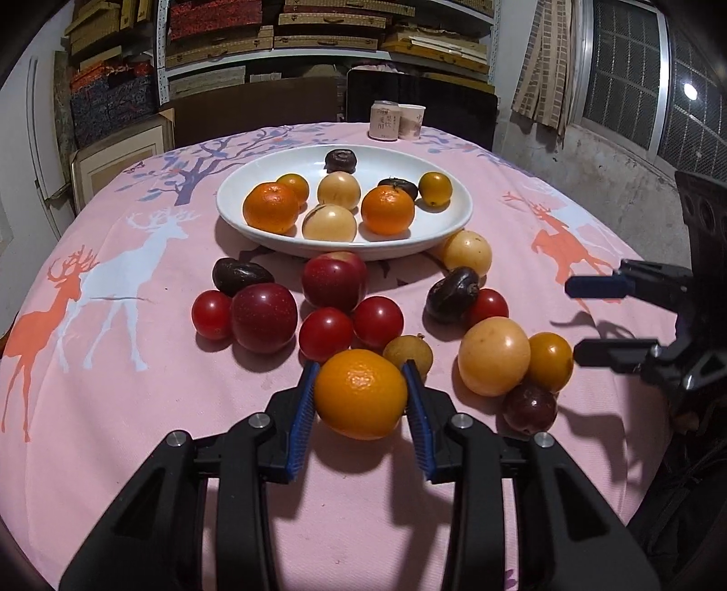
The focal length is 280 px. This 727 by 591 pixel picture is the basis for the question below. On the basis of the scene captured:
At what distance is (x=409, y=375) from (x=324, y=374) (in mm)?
33

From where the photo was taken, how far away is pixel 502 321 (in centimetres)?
13.4

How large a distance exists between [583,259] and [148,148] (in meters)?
1.555

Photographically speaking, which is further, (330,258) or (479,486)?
(330,258)

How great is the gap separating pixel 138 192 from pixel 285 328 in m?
0.416

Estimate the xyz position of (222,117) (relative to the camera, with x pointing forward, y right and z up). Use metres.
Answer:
(1.001, -0.648, 0.863)

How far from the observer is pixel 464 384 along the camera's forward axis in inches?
5.72

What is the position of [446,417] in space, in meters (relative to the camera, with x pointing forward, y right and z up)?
(0.081, 0.028, -0.038)

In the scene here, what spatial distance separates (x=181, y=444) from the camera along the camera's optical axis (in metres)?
0.061

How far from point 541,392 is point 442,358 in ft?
0.206

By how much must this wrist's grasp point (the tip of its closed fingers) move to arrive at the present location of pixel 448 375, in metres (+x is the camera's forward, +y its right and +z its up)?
(0.019, 0.051, -0.008)

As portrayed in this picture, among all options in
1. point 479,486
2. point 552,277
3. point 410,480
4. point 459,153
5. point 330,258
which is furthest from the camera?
point 459,153

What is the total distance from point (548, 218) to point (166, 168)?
0.667 metres

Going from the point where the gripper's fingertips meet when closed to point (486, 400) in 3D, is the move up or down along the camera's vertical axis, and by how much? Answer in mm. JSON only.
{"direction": "down", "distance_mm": 21}

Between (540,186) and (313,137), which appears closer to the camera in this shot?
(540,186)

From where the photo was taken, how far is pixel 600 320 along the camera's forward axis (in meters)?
0.185

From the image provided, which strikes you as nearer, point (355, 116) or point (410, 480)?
point (410, 480)

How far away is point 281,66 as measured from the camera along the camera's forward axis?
3.282 feet

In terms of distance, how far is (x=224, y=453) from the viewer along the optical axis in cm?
6.1

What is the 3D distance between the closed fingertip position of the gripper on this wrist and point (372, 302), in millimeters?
41

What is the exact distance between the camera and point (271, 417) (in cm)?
7.8

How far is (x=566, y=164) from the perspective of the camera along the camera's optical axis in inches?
43.57

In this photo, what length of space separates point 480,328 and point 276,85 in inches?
56.50

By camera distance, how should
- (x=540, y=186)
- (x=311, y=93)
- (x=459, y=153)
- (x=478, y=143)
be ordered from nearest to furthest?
(x=540, y=186)
(x=459, y=153)
(x=311, y=93)
(x=478, y=143)

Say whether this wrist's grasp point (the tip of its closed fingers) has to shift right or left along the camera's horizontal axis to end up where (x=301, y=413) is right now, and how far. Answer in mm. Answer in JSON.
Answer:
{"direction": "left", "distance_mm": 19}

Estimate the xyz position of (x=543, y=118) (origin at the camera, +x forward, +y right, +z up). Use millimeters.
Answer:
(1027, 997, 981)

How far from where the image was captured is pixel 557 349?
0.123 metres
